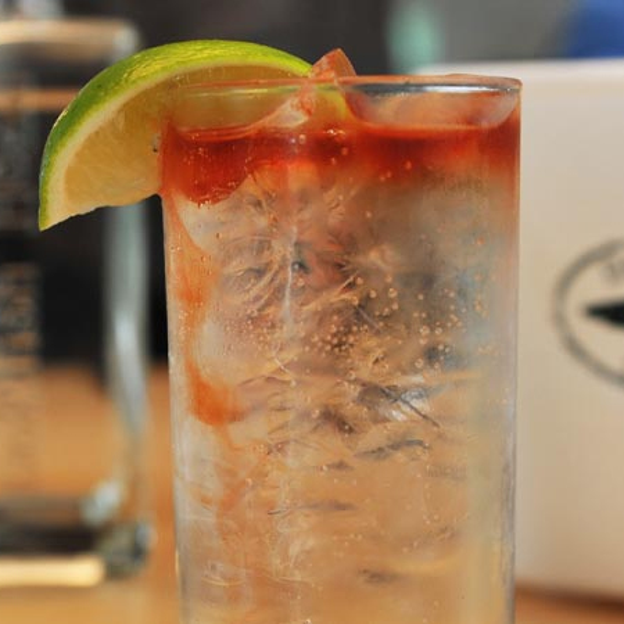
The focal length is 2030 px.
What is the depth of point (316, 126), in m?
0.33
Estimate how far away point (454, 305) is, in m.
0.34
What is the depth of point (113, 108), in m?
0.36
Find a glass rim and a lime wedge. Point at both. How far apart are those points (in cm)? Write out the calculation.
Glass rim: pixel (369, 85), depth ~ 33.3 cm
Lime wedge: pixel (133, 121), depth ~ 36.1 cm
Difference in the image plane ~ 4.1 cm
Depth difference = 36.1 - 33.3 = 2.8 cm
Distance = sqrt(difference in the image plane**2 + depth difference**2) = sqrt(4.1**2 + 2.8**2) = 5.0 cm
